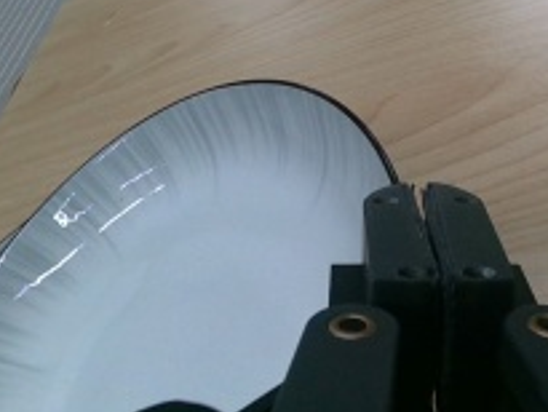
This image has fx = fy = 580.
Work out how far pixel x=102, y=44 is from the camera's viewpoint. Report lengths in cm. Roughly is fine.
roughly 40 centimetres
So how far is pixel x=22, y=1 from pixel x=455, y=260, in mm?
roughly 536 millimetres
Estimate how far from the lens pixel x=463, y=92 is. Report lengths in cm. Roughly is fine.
roughly 22 centimetres
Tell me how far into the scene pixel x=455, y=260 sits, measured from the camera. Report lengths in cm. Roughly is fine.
roughly 8 centimetres
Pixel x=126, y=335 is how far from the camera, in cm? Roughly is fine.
roughly 21 centimetres
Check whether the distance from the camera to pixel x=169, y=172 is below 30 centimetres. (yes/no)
yes
